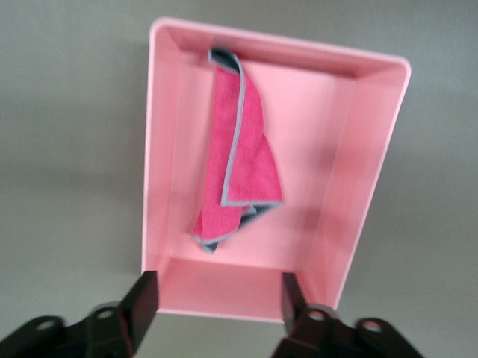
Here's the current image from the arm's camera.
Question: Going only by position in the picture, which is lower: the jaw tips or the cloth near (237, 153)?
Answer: The jaw tips are lower in the picture.

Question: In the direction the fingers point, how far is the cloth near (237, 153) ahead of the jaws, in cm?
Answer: It's 21.2 centimeters.

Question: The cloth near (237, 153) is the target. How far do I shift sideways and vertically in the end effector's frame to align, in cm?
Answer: Move the gripper 0.9 centimeters right and 7.0 centimeters up.

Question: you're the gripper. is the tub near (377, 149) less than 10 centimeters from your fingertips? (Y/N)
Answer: N

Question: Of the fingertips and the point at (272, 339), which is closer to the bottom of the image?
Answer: The point at (272, 339) is closer to the bottom edge than the fingertips.

